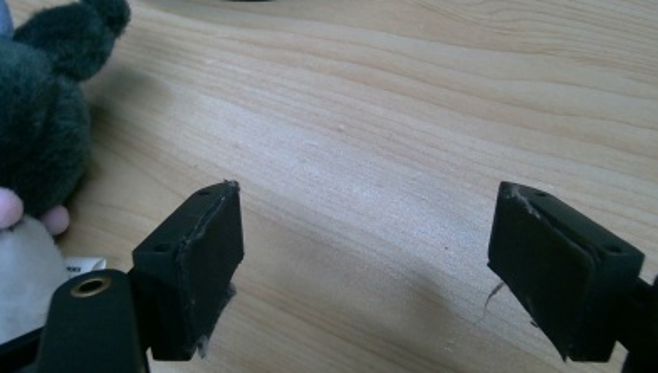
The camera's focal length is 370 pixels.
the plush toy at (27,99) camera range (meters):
0.097
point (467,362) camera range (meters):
0.110
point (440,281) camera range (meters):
0.120
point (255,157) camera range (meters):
0.137
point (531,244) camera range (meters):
0.077
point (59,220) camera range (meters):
0.117
